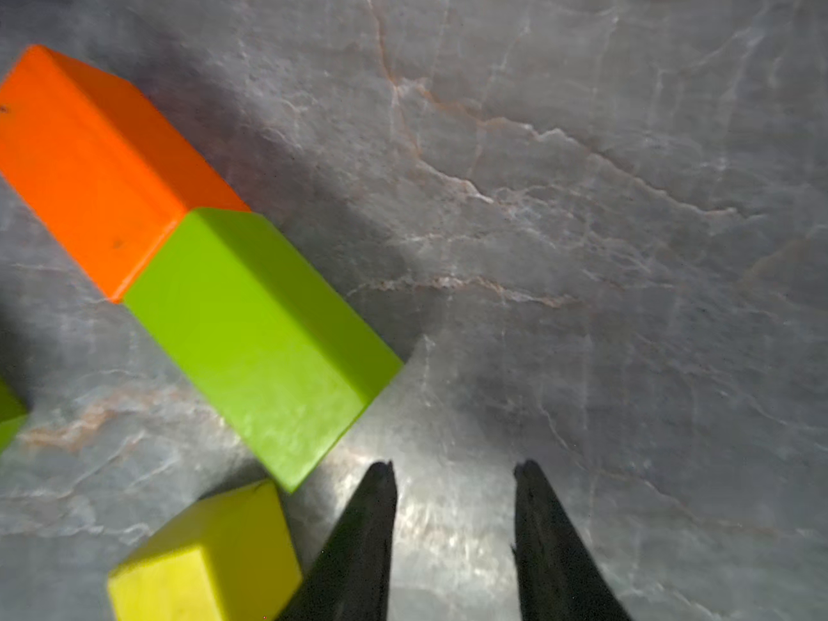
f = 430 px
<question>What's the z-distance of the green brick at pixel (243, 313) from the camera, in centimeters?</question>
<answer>approx. 9.8 cm</answer>
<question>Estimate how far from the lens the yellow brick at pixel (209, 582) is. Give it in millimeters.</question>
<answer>approx. 100 mm</answer>
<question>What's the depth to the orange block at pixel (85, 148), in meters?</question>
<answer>approx. 0.104 m</answer>
